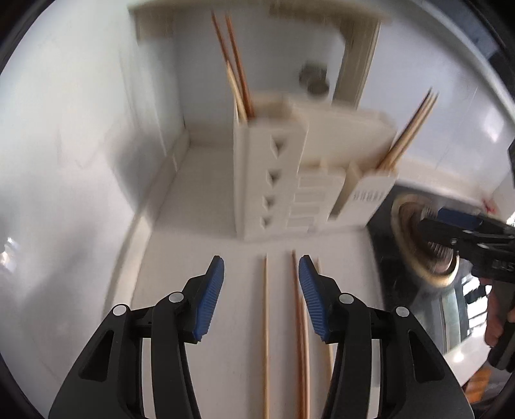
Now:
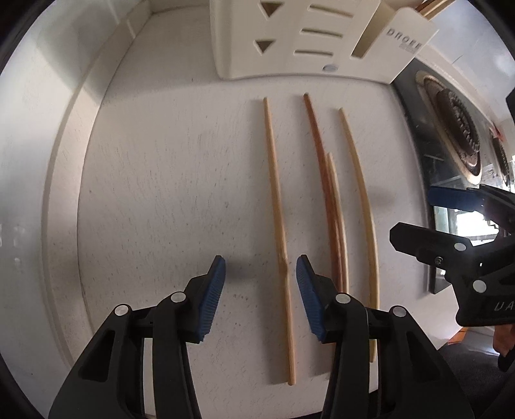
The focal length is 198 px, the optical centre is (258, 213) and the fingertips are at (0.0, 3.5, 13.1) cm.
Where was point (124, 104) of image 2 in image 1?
[170, 237]
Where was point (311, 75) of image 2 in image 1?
[300, 233]
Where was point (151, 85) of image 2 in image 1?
[189, 227]
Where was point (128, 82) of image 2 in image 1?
[172, 216]
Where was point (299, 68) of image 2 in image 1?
[290, 232]
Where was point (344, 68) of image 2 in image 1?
[323, 228]
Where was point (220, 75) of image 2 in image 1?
[238, 233]
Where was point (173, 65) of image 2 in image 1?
[206, 214]
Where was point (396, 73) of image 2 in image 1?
[368, 219]
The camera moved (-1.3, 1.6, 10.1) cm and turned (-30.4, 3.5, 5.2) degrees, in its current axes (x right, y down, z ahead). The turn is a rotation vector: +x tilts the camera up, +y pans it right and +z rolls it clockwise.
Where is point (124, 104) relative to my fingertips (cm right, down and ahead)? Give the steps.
Match in image 1: (170, 237)
Lens distortion: too large to triangulate
Depth by eye: about 13.8 cm
Right of the camera: about -13.1 cm
Down from the camera: about -10.7 cm
From the fingertips = (right, down, depth) - fingertips = (-13.1, -10.7, 13.8) - (0.0, 3.5, 13.1) = (-13.1, -14.2, 0.7) cm
If I closed now, would that point be between the fingertips? no
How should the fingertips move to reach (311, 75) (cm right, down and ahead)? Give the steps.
Match in image 1: (300, 233)
Lens distortion: too large to triangulate
Depth by eye: about 15.9 cm
Right of the camera: about 5.4 cm
Down from the camera: about -14.0 cm
From the fingertips = (right, down, depth) - fingertips = (5.4, -14.0, 15.9) - (0.0, 3.5, 13.1) = (5.4, -17.5, 2.8) cm
If I closed now, would that point be between the fingertips? no
